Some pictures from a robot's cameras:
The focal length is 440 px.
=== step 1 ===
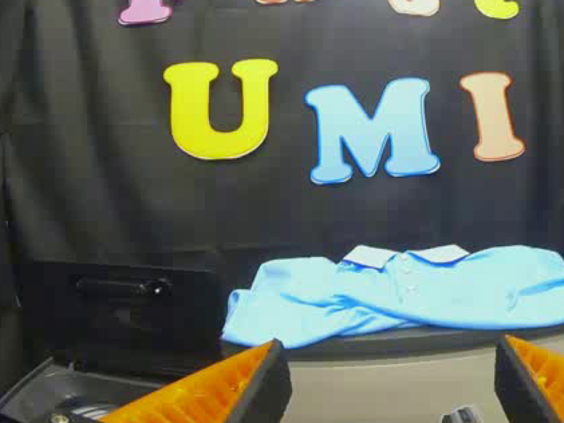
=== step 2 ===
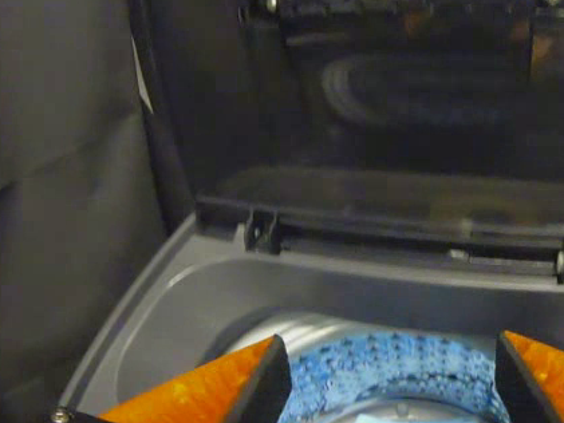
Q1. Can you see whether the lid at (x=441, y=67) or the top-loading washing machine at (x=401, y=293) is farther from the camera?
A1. the top-loading washing machine

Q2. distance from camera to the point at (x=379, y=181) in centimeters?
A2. 27.2 centimetres

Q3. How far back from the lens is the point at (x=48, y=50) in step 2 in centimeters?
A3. 55.1 centimetres

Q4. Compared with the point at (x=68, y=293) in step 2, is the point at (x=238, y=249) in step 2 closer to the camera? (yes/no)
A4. yes

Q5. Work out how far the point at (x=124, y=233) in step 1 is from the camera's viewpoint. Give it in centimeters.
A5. 115.6 centimetres

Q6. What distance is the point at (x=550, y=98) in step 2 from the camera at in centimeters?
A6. 19.0 centimetres

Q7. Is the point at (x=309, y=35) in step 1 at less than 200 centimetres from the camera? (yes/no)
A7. yes

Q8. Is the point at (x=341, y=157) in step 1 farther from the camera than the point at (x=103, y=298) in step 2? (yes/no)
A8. yes

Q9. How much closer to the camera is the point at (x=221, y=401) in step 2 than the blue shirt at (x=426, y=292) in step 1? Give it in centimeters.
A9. 31.4 centimetres

